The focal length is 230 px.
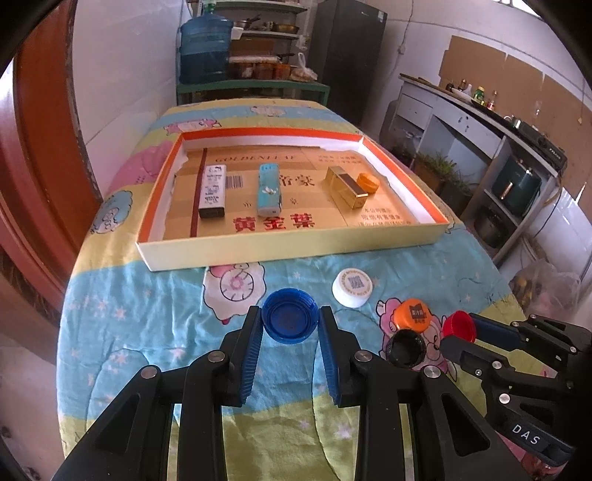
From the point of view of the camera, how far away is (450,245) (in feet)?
0.779

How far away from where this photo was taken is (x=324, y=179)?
274 millimetres

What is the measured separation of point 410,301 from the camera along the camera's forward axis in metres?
0.160

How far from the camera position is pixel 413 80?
998 millimetres

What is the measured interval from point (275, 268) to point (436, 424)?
153 millimetres

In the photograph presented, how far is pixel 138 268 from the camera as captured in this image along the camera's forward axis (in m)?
0.158

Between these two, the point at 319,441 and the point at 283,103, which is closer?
the point at 319,441

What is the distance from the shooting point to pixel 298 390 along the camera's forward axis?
12.2 centimetres

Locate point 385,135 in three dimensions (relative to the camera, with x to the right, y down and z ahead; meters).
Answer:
(0.748, -0.944, 1.535)

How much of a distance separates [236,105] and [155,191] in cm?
48.9

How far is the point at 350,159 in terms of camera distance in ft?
1.095

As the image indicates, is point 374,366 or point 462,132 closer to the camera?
point 374,366

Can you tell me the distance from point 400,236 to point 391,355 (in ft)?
0.376

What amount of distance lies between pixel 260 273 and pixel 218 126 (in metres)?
0.360

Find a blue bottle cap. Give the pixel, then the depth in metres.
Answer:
(290,322), 0.121 metres

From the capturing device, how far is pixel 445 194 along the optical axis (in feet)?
3.708

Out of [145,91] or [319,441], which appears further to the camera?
[145,91]

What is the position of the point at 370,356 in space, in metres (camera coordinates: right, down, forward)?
(0.030, 0.039, 0.076)
